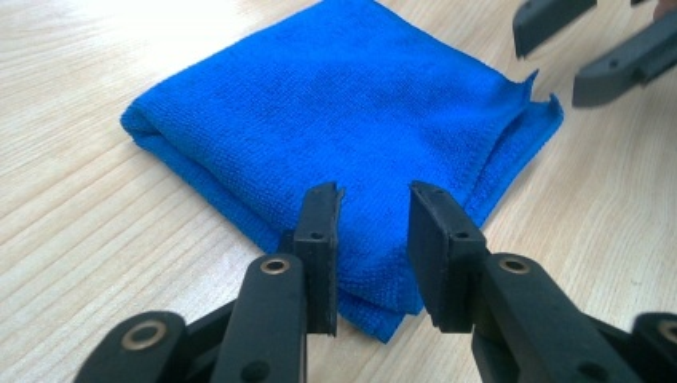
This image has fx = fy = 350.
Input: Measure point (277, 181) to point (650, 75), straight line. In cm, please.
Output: Roughly 14.8 cm.
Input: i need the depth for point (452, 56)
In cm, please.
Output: I'd estimate 19.3 cm.
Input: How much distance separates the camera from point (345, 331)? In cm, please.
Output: Maybe 13.0 cm.
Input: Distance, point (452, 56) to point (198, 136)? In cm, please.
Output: roughly 14.2 cm
